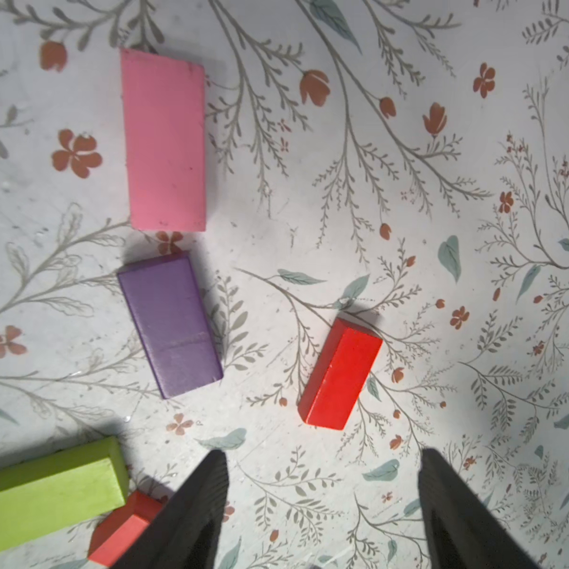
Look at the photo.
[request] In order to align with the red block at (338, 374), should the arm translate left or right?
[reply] Relative to the end effector, the red block at (338, 374) falls on the right.
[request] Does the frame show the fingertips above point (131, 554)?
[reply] Yes.
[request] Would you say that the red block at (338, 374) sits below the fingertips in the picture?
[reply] No.
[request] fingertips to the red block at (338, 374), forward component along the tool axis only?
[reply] The remaining forward travel before the fingers are even with the red block at (338, 374) is 3 in.
